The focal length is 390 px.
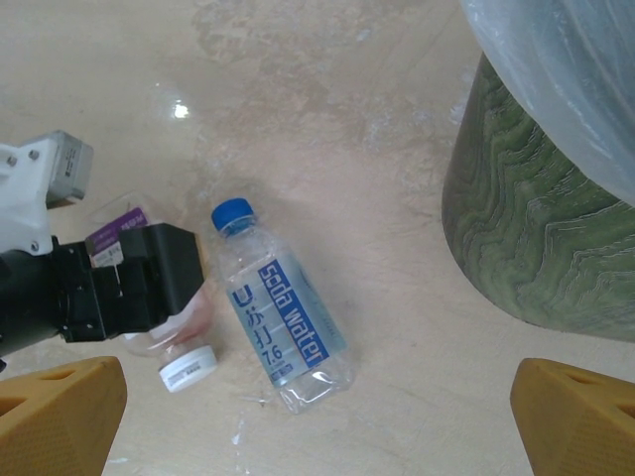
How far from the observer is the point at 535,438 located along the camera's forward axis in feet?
0.278

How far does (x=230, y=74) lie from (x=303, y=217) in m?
0.164

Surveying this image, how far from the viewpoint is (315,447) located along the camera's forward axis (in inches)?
11.48

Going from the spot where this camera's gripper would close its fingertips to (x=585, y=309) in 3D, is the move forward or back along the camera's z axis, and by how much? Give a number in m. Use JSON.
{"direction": "forward", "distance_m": 0.075}

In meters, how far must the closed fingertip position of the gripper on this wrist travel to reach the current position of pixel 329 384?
0.167

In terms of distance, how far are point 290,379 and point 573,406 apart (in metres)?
0.200

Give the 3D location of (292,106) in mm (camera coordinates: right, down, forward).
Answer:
(-21, -119, 361)

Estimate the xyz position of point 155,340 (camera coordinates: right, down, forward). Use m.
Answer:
(-0.117, 0.077, 0.285)

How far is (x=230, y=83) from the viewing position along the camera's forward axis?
1.233ft

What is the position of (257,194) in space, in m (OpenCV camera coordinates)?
(-0.051, -0.036, 0.345)

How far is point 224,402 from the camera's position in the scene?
308 mm

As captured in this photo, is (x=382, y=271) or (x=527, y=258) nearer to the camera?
(x=527, y=258)

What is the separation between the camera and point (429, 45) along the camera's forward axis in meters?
0.356

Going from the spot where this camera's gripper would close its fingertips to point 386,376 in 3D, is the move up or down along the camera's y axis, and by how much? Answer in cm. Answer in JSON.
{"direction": "down", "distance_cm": 7.3}

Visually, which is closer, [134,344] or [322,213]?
[134,344]

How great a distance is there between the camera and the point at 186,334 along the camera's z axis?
0.961 feet

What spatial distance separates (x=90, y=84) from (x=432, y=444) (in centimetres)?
45.6

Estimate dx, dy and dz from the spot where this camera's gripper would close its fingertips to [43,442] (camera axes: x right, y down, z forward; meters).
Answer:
(-0.049, 0.003, -0.025)

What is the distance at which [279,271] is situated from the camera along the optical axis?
0.888 feet

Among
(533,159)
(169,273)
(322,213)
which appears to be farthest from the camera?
(322,213)

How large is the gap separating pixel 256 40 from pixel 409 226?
0.238 m

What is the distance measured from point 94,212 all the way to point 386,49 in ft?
1.024

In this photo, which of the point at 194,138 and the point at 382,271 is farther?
the point at 194,138

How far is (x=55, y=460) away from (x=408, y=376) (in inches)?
10.23

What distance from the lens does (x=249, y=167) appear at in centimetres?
35.3

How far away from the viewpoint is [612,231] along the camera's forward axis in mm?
108

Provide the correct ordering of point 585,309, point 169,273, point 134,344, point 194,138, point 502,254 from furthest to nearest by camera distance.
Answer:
point 194,138 → point 134,344 → point 169,273 → point 502,254 → point 585,309
